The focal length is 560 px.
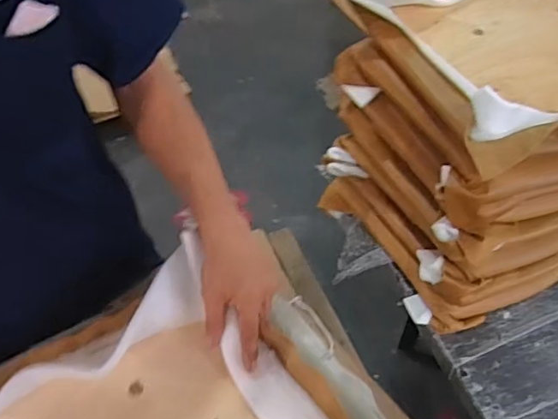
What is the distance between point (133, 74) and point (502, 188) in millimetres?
524

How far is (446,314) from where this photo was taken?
1030mm

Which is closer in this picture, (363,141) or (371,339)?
(363,141)

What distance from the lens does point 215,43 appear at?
263.7 centimetres

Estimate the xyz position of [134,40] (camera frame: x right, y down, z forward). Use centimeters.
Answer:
(-15.7, -18.6, 65.1)

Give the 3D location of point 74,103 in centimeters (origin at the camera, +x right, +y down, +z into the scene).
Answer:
(-22.5, -11.7, 65.6)

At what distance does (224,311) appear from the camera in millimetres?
637

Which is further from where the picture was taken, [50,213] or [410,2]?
[410,2]

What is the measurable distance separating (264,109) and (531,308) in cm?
177.2

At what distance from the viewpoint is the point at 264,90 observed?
8.541 feet

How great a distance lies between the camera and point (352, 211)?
1.209 metres

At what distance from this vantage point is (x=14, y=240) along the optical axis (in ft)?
2.049

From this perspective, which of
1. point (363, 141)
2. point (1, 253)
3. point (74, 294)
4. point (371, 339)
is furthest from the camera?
point (371, 339)

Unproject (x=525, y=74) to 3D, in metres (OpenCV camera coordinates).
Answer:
(0.392, -0.213, 0.859)

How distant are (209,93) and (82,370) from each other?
6.921ft

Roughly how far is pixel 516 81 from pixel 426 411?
122.3cm

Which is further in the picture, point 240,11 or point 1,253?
point 240,11

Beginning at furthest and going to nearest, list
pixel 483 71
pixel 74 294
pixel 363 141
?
pixel 363 141 → pixel 483 71 → pixel 74 294

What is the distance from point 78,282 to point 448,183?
532 millimetres

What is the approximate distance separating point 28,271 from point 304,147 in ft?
4.978

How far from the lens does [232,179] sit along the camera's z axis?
2.233 metres

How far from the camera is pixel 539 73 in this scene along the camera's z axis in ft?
2.803

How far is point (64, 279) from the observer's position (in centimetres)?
68.3
